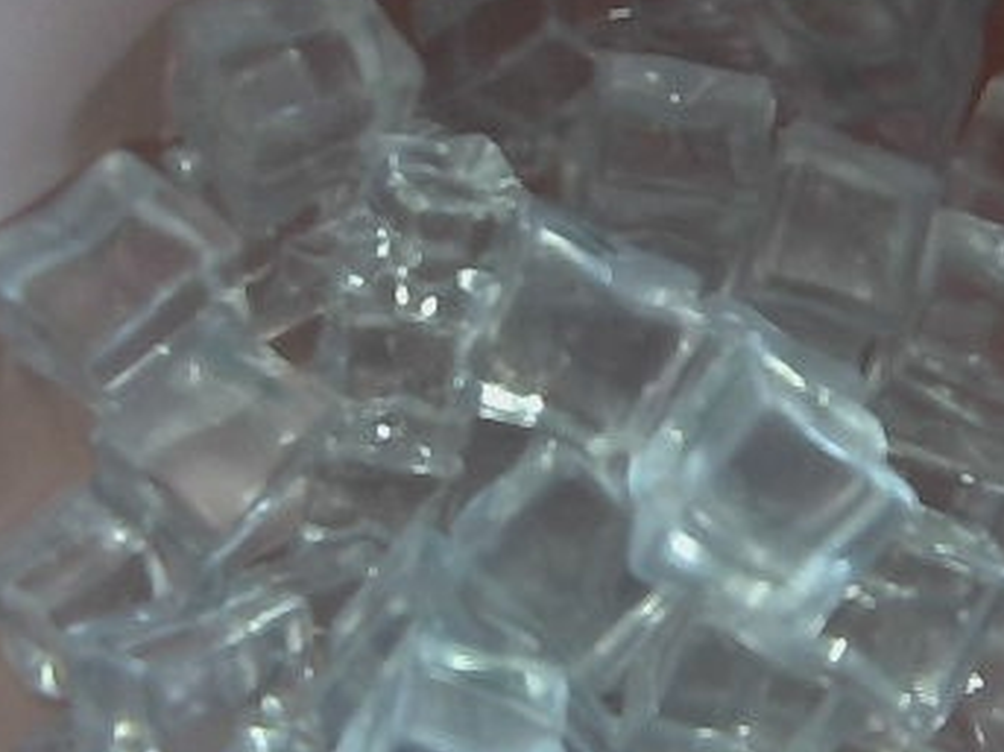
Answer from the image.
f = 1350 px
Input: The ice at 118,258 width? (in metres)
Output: Somewhere near 0.028 m.
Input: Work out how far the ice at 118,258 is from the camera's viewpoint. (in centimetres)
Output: Depth: 16.5 cm.
